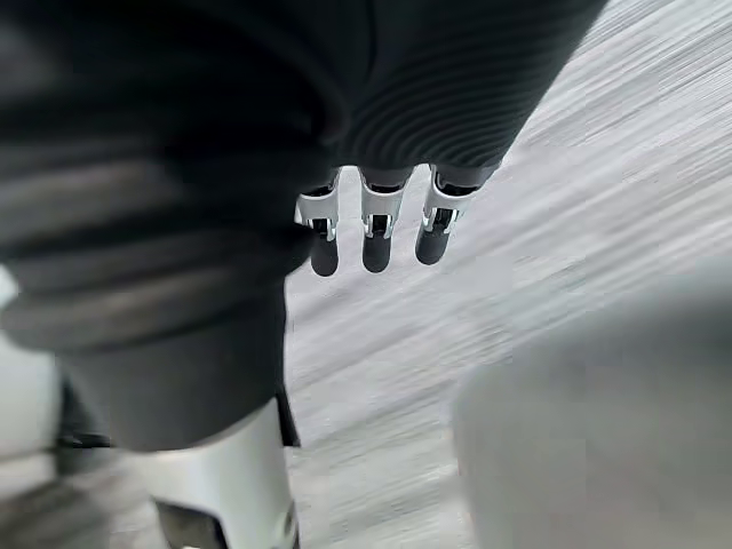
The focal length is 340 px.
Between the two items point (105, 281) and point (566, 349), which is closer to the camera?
point (105, 281)

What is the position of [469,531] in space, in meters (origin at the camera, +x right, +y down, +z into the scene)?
(0.167, 0.360, 0.509)

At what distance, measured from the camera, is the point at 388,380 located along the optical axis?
60.0cm

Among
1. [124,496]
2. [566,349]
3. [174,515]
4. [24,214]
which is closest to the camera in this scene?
[24,214]

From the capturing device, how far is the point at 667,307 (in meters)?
0.460

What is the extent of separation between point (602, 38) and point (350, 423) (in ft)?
2.514

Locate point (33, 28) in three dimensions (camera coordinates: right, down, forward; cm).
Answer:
(-3.0, -2.4, 3.1)

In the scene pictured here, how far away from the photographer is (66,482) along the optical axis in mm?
930

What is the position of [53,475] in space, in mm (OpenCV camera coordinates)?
(-638, 397, 722)

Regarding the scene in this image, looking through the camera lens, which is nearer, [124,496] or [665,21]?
[665,21]

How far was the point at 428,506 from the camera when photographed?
53.9 centimetres

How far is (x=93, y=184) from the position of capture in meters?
0.041

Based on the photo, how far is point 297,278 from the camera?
0.715 meters

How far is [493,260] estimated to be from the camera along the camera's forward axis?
0.563 metres

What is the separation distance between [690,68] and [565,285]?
369mm

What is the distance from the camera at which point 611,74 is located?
54.0cm

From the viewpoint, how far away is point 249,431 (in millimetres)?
64

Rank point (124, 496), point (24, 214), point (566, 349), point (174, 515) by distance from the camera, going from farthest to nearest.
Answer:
point (124, 496)
point (566, 349)
point (174, 515)
point (24, 214)

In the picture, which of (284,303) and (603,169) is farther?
(603,169)

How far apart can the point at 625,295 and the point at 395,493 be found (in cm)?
45.6

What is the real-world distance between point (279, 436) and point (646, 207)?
2.022 feet

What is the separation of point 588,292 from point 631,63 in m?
0.368

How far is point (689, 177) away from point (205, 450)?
666 millimetres
